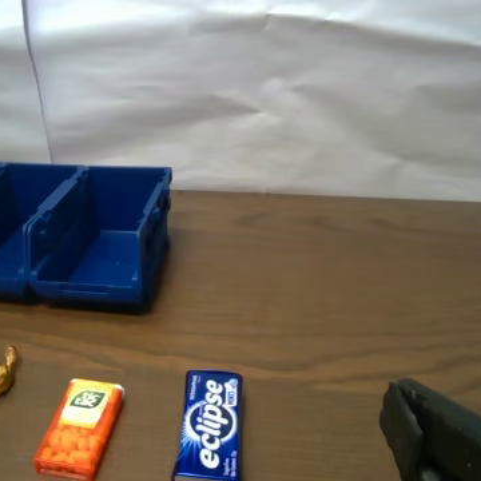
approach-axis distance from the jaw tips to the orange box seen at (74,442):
0.100 metres.
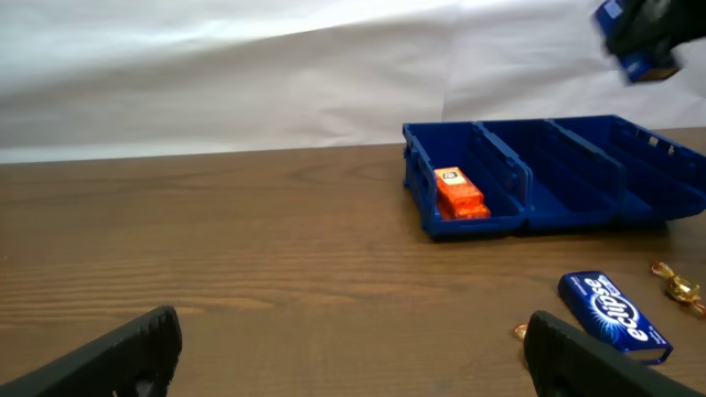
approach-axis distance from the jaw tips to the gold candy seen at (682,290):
0.188 metres.
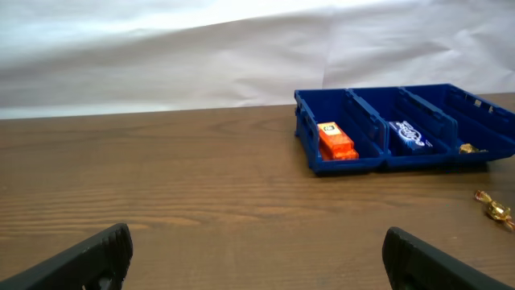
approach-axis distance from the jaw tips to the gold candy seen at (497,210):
0.189 metres.
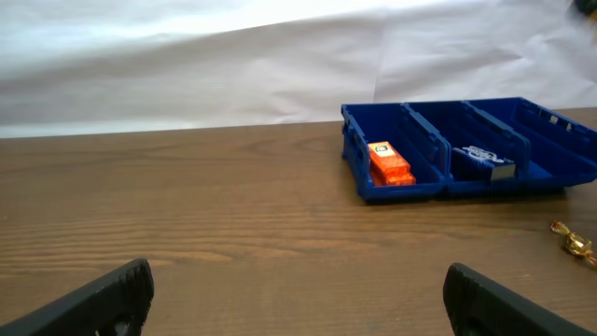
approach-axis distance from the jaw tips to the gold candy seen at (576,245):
0.188 metres.
